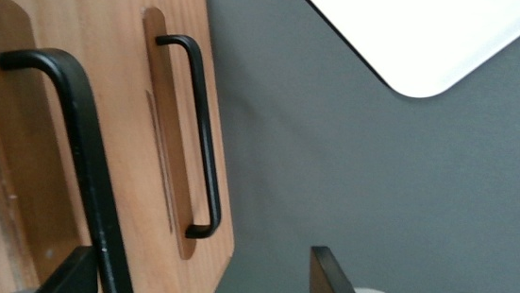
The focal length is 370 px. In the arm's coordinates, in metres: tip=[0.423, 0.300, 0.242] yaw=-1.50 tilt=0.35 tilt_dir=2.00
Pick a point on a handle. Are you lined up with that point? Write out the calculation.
Handle: pixel (197, 232)
Going straight down, the gripper lands at: (292, 119)
Offset right in the picture ≈ -0.058 m
Offset up in the picture ≈ -0.071 m
Picture right, in the arm's axes = (cos(yaw), sin(yaw)) = (cos(-1.50), sin(-1.50)) = (0.071, -0.997)
Picture up, in the arm's axes = (-sin(yaw), cos(yaw)) = (0.997, 0.071)
Move = offset right × picture right + offset up × picture up = -0.058 × (0.071, -0.997) + (-0.071) × (0.997, 0.071) = (-0.075, 0.053) m
New position = tip + move = (0.423, 0.300) + (-0.075, 0.053) = (0.348, 0.353) m
Distance to move = √((-0.075)² + 0.053²) = 0.092 m
Lined up (within 0.02 m)? 0.092 ≥ 0.02, so no
